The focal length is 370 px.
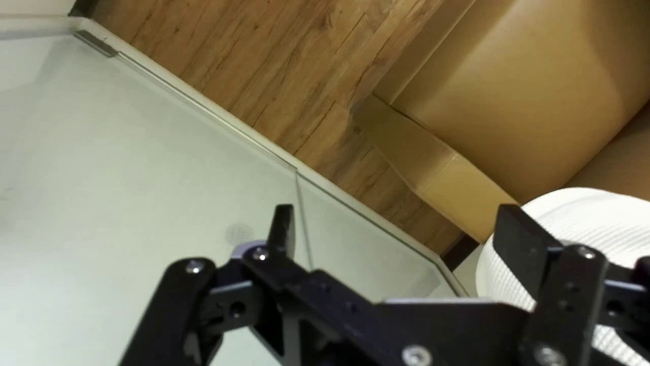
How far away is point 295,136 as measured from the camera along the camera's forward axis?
4.488ft

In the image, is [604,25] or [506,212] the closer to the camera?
[506,212]

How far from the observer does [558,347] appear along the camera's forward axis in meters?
0.07

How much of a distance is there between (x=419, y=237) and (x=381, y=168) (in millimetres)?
375

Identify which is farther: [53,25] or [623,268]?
[53,25]

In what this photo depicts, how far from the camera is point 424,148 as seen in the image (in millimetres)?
740

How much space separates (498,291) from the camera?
2.171 feet

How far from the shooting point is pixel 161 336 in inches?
3.28

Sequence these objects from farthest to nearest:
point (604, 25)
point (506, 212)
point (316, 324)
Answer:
1. point (604, 25)
2. point (506, 212)
3. point (316, 324)

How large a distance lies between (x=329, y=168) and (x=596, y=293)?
53.17 inches

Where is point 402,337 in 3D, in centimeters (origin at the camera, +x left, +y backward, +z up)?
(-1.5, -7.5, -3.1)

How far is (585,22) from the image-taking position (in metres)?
0.83

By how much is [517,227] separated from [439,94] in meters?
0.77

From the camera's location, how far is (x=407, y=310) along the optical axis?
9.4cm

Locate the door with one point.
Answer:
(152, 168)

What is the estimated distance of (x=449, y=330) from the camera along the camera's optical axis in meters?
0.09

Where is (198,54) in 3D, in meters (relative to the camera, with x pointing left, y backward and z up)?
(0.419, -1.209, 0.419)

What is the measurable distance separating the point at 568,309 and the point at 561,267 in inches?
0.96
